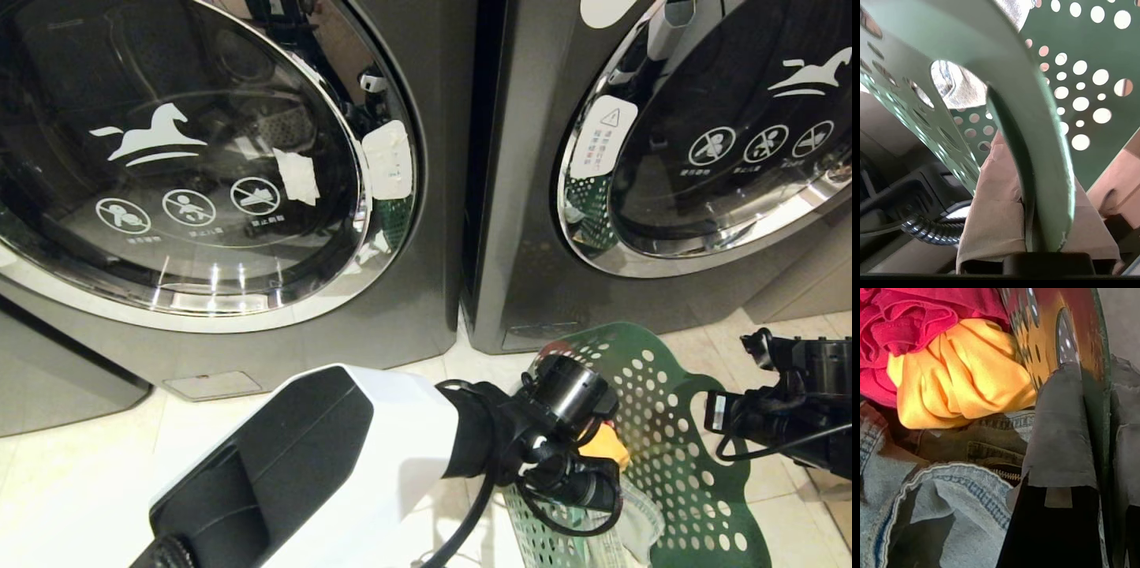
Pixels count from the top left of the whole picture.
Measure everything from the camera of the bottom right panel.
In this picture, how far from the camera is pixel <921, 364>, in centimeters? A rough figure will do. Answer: Pixel <921, 364> sits about 29 cm away.
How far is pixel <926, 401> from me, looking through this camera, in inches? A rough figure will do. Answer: Approximately 11 in.
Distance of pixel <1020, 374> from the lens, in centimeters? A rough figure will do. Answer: Somewhere near 27 cm.
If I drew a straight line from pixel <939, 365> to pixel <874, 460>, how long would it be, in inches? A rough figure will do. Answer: 3 in
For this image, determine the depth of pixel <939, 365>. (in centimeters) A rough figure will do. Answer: I'd estimate 28 cm.
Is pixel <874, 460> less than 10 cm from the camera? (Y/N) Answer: N
